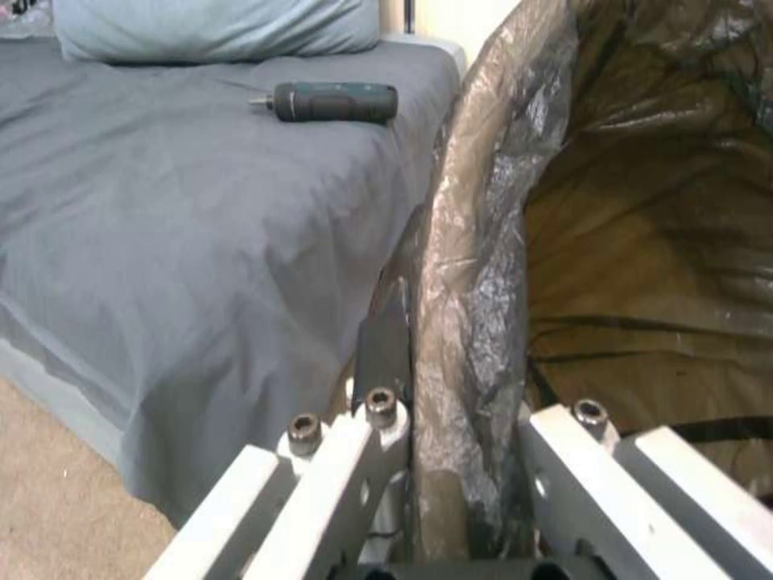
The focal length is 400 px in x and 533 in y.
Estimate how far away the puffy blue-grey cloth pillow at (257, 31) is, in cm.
78.6
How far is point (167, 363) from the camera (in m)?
0.288
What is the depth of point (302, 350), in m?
0.391
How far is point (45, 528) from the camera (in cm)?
48.0
